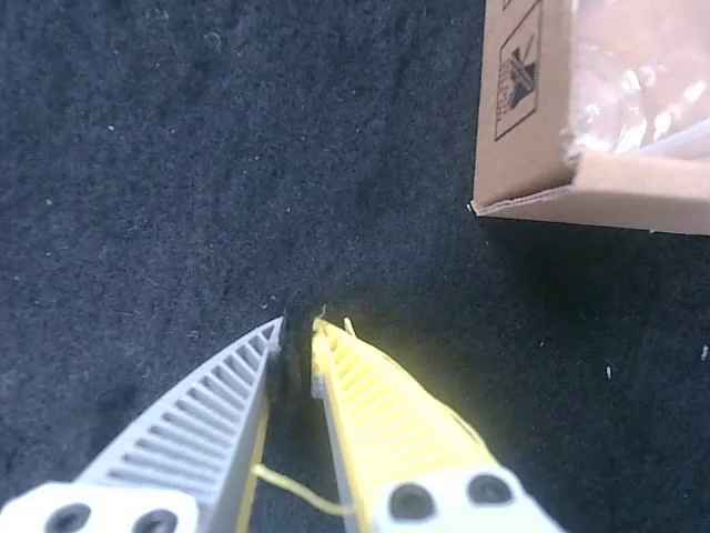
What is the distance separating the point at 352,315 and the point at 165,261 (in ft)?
0.167

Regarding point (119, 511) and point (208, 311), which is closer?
point (119, 511)

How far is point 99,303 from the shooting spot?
0.429 ft

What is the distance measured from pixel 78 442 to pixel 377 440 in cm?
8.6

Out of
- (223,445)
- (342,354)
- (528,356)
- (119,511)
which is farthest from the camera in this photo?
(528,356)

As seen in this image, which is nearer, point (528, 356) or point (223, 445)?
point (223, 445)

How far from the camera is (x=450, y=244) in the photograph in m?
0.138

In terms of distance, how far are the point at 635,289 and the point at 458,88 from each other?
74 millimetres

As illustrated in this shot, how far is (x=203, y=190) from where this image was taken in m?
0.133

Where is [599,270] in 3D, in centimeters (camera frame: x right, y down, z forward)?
(7.1, 0.3, 14.0)

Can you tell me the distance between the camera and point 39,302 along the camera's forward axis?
130 millimetres

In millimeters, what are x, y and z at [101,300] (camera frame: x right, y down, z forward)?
(-62, 10, 131)

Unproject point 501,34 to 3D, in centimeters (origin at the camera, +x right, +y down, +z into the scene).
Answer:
(4.0, -5.6, 12.7)

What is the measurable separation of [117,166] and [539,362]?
12.4 cm

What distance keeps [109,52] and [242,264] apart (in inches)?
2.56

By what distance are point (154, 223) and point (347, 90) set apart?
62 mm

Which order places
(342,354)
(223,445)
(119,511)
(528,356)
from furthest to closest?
(528,356) → (342,354) → (223,445) → (119,511)

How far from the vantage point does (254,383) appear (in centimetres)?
10.6

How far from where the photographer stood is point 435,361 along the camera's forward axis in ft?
0.448

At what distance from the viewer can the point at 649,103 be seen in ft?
0.461

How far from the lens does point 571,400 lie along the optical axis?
139 mm

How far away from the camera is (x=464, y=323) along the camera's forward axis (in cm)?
13.7

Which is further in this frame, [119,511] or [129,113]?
[129,113]
